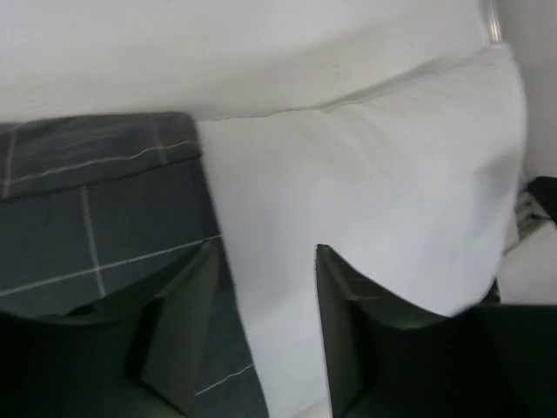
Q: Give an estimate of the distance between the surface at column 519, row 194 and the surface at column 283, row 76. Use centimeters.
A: 55.1cm.
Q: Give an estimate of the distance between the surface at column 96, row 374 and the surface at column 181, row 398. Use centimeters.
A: 4.7cm.
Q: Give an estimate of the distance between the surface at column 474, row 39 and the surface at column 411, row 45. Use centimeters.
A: 14.2cm.
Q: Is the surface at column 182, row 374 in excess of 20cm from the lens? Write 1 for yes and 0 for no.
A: 0
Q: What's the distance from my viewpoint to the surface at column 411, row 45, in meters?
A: 0.490m.
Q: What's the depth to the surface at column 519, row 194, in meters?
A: 0.670m.
